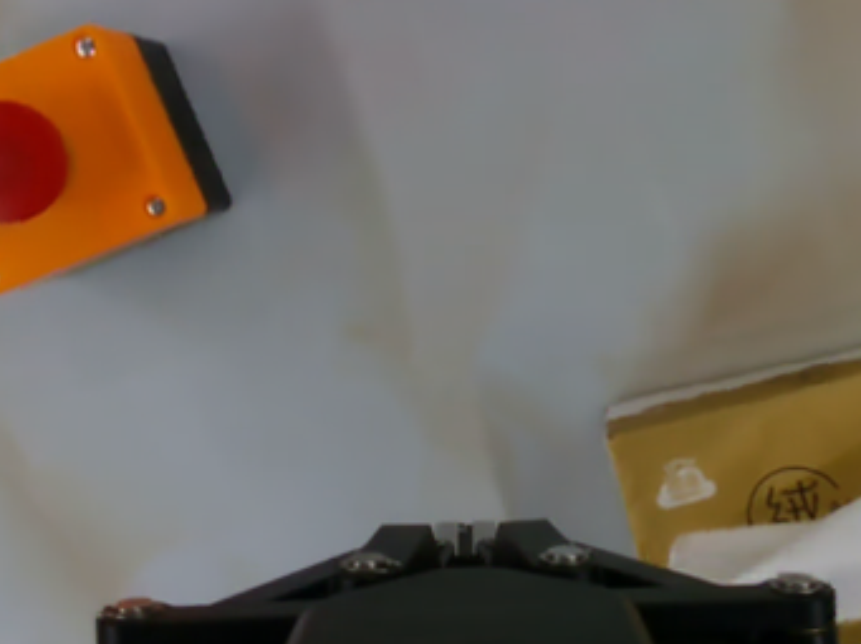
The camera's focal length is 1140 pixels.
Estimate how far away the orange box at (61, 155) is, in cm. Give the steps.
Actual size ~ 7.3 cm
Edges: (18, 54), (103, 253)
Size in the image = sqrt((103 - 18)**2 + (253 - 54)**2) = 216 px
Depth = focal length * actual size / size in the image = 1140 * 7.3 / 216 = 38.5 cm
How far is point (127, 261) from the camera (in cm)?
45.6
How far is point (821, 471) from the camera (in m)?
0.387
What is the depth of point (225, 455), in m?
0.459
